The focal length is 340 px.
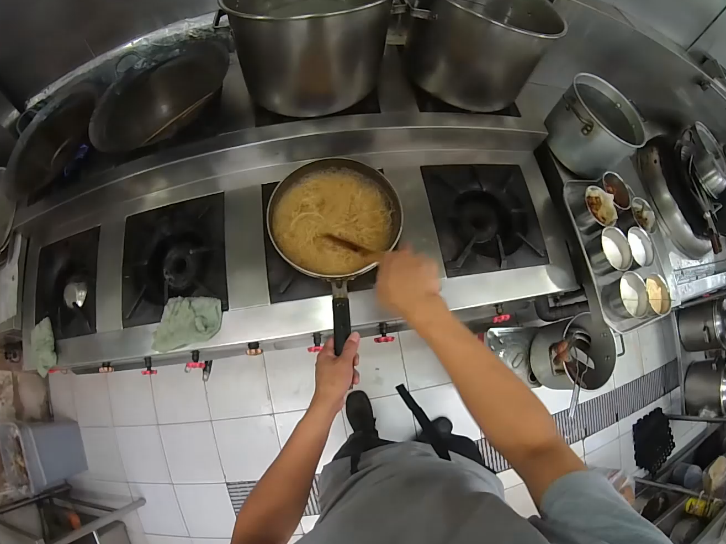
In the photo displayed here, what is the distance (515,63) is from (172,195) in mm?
931

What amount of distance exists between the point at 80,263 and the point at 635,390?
2.65 metres

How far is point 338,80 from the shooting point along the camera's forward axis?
0.69 m

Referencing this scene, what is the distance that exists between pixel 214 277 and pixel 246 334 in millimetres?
152

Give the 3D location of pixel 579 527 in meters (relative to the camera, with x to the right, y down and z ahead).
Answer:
(0.181, 0.212, 0.180)

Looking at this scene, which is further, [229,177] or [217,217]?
[229,177]

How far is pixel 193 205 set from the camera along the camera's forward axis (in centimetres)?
78.7

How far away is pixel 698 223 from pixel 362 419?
1.61 m

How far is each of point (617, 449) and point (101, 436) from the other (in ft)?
9.09

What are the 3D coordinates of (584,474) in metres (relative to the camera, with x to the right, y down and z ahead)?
(0.215, 0.193, 0.233)

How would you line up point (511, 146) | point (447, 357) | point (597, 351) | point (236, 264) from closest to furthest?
point (447, 357)
point (236, 264)
point (511, 146)
point (597, 351)

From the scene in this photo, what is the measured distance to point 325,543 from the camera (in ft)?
0.80

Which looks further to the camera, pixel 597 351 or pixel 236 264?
pixel 597 351

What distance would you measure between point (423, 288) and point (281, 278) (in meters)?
0.39

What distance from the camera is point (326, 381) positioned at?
1.674 feet

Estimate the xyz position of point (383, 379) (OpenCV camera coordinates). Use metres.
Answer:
(0.085, 0.458, 1.395)

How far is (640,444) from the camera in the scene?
51.18 inches

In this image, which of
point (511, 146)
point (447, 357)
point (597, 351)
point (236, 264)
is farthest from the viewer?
point (597, 351)

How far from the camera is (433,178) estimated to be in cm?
83.8

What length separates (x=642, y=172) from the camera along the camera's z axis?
943 mm

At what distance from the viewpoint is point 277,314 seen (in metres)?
0.73

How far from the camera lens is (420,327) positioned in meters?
0.41

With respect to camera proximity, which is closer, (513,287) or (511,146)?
(513,287)
